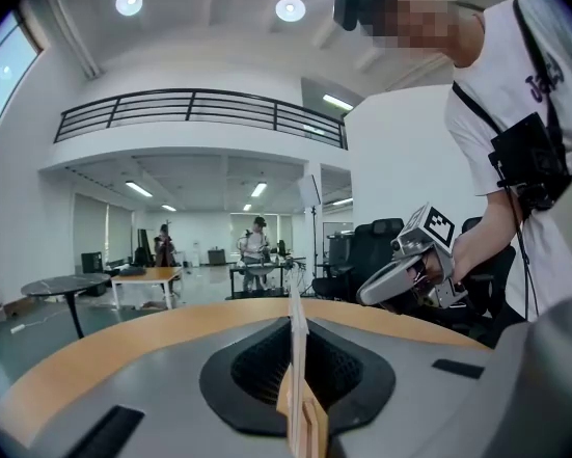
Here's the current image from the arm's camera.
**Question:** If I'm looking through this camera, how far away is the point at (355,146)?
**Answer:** roughly 2.73 m

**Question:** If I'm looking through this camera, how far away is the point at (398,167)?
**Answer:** roughly 1.98 m

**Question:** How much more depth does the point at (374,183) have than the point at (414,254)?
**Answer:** roughly 2.20 m

